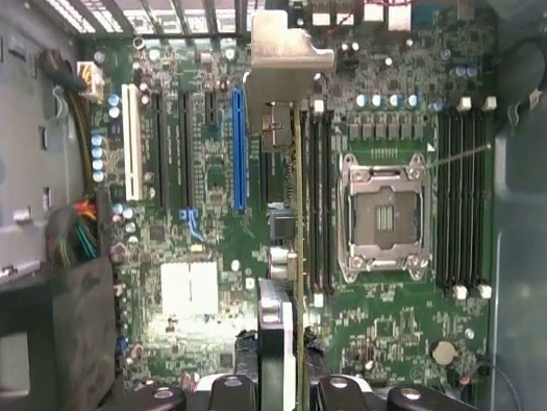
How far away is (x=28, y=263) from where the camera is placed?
0.23 m

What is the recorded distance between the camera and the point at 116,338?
0.999 ft

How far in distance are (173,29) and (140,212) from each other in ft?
0.46

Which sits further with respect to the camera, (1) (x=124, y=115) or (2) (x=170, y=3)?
(1) (x=124, y=115)

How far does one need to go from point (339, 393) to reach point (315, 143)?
24.5 cm

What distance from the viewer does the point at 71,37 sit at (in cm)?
30.1

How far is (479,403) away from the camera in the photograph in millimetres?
354

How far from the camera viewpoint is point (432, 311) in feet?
1.12

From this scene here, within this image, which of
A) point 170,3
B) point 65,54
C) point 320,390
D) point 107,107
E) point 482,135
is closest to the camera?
point 320,390

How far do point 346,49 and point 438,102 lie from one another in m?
0.08

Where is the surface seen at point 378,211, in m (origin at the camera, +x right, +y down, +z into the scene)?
(0.084, 0.005, 0.333)

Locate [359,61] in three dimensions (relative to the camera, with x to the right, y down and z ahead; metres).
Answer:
(0.068, -0.113, 0.329)

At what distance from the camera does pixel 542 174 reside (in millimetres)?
292

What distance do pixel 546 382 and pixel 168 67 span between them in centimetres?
35.5

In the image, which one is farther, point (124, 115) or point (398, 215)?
point (398, 215)

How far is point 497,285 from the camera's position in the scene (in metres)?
0.34

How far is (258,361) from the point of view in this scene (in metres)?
0.13

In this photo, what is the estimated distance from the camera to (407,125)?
1.083 feet

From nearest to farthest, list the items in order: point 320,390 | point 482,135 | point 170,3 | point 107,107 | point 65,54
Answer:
1. point 320,390
2. point 170,3
3. point 65,54
4. point 107,107
5. point 482,135

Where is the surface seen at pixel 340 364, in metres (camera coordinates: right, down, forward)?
(0.055, 0.132, 0.336)

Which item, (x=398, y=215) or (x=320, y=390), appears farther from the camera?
(x=398, y=215)

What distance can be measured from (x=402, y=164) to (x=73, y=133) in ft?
0.84

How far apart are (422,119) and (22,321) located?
0.31m
